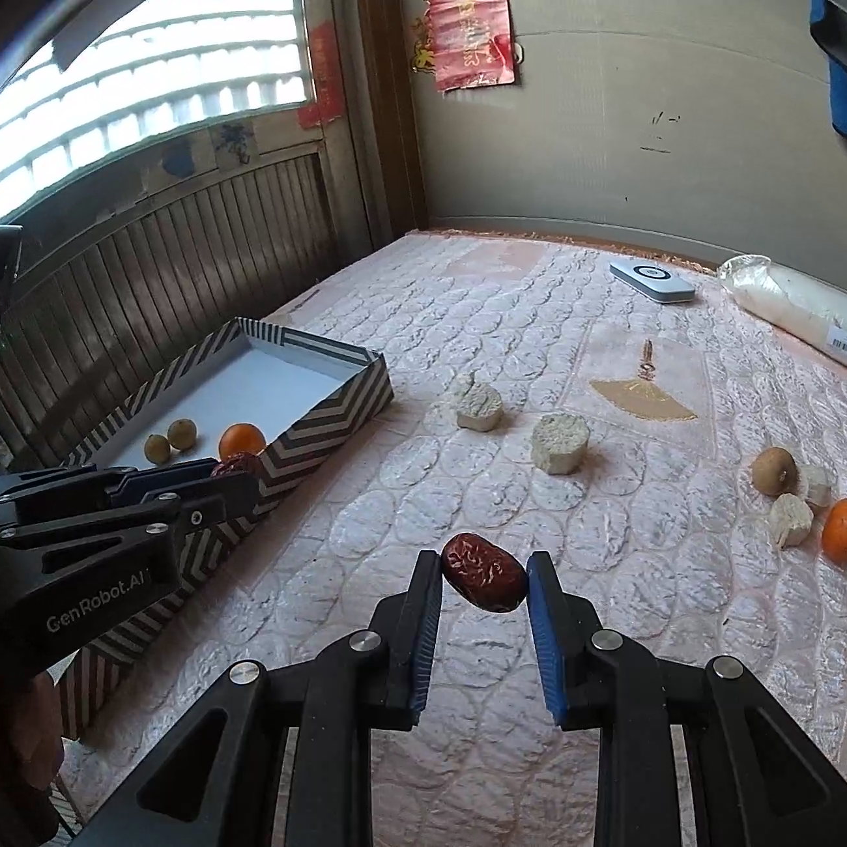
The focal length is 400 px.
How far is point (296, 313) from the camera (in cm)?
40.6
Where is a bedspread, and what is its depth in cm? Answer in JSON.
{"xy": [677, 592], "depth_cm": 15.7}
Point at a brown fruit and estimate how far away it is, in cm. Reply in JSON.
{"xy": [481, 571], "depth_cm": 11.4}
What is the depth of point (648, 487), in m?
0.200
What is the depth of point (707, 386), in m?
0.257
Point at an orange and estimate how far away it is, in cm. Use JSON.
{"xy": [239, 436], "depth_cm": 21.0}
